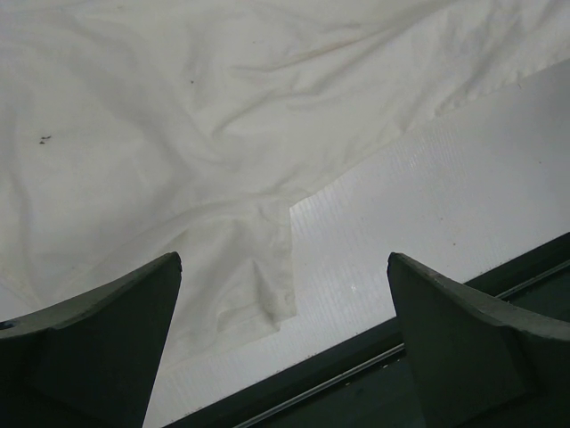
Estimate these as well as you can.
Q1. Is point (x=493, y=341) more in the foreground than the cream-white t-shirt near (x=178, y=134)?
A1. yes

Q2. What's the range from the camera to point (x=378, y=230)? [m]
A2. 0.335 m

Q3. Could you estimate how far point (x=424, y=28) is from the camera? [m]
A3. 0.338 m

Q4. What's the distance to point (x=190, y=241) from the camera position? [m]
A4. 0.299 m

